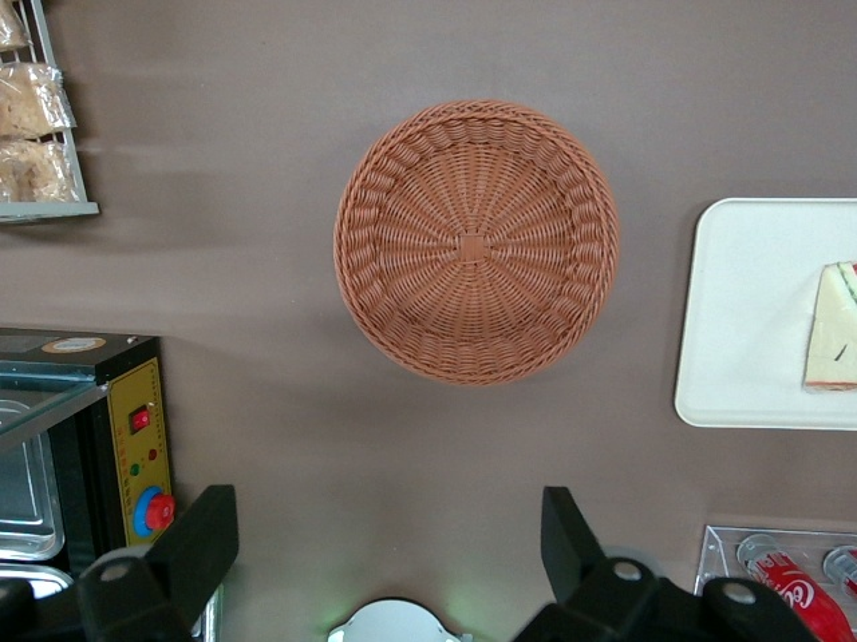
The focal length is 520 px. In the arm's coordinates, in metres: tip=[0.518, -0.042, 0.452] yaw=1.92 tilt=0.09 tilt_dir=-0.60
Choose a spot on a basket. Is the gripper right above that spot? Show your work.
Basket: pixel (477, 240)
Going straight down, the gripper lands at: (447, 290)
Offset right in the picture ≈ 0.033 m
Offset up in the picture ≈ 0.056 m
Picture right, in the arm's axes = (cos(yaw), sin(yaw)) = (cos(1.92), sin(1.92)) = (-0.342, 0.940)
Picture up, in the arm's axes = (-sin(yaw), cos(yaw)) = (-0.940, -0.342)
Move = offset right · picture right + offset up · picture up = 0.033 · (-0.342, 0.940) + 0.056 · (-0.940, -0.342) = (-0.064, 0.012) m
Goal = tip + move = (0.518, -0.042) + (-0.064, 0.012) = (0.454, -0.030) m
Length of the move = √((-0.064)² + 0.012²) = 0.065 m
Lined up (within 0.02 m)? 0.065 ≥ 0.02, so no
